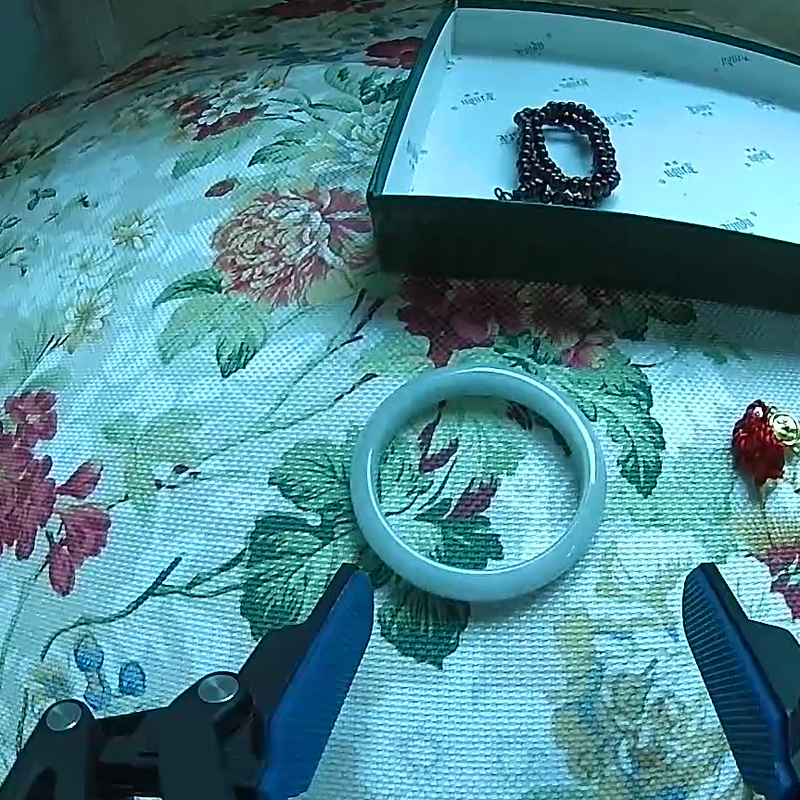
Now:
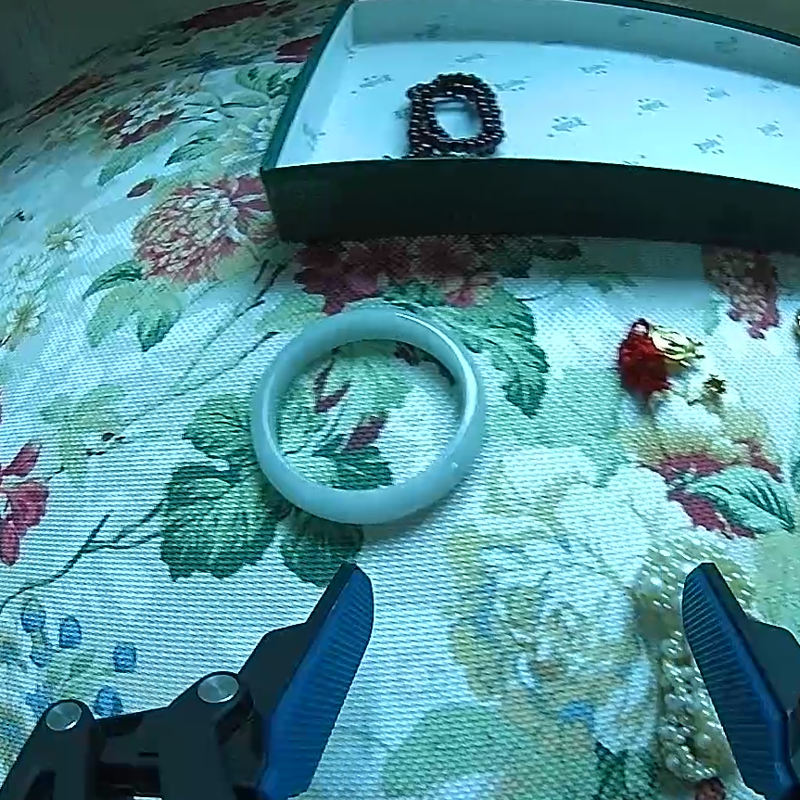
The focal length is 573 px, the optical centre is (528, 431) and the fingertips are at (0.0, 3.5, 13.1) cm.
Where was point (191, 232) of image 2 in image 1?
[278, 246]
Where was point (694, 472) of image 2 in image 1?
[797, 563]
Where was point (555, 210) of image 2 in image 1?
[668, 269]
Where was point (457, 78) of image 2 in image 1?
[567, 107]
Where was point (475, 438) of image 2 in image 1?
[591, 517]
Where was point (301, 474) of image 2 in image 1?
[403, 539]
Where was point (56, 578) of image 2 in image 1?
[117, 618]
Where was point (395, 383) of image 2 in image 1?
[507, 447]
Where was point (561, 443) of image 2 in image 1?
[675, 527]
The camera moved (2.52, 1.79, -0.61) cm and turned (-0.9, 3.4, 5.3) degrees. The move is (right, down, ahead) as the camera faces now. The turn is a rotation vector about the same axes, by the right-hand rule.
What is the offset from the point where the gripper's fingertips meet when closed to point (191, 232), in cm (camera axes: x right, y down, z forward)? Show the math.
Match in image 1: (278, 246)
Lens distortion: too large to triangulate
Estimated depth ≈ 19.8 cm
Right of the camera ≈ -14.1 cm
Down from the camera ≈ -8.3 cm
From the fingertips = (right, down, depth) - fingertips = (-14.1, -8.3, 19.8) - (0.0, 3.5, 13.1) = (-14.1, -11.8, 6.7) cm
Between the fingers? no
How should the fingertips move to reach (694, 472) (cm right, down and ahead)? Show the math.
Match in image 1: (797, 563)
Lens distortion: too large to triangulate
Estimated depth ≈ 16.8 cm
Right of the camera = (x - centre x) · depth / focal length = (694 - 528) · 16.8 / 573 = 4.9 cm
Down from the camera = (y - centre y) · depth / focal length = (472 - 431) · 16.8 / 573 = 1.2 cm
From the fingertips = (right, down, depth) - fingertips = (4.9, 1.2, 16.8) - (0.0, 3.5, 13.1) = (4.9, -2.3, 3.7) cm
Between the fingers? no
